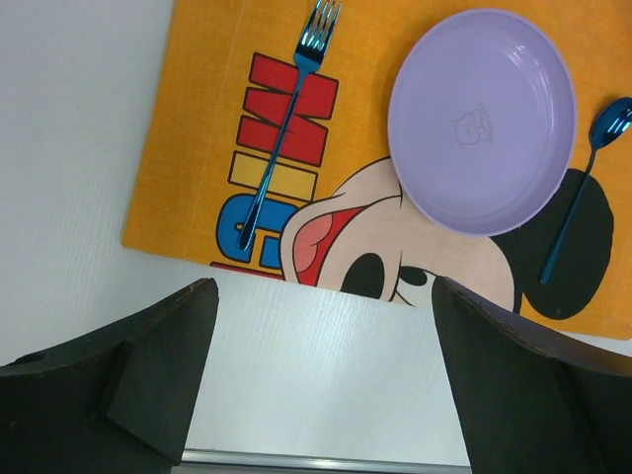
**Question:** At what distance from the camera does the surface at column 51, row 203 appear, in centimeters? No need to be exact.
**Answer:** roughly 29 cm

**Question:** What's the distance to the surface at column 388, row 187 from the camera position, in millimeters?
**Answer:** roughly 354 mm

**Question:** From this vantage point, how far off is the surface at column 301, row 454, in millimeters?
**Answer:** roughly 372 mm

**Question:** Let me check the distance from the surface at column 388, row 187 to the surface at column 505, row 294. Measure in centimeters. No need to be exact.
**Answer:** roughly 18 cm

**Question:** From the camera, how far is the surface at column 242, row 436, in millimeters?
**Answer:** roughly 353 mm

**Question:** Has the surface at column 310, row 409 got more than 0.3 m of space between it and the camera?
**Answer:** yep

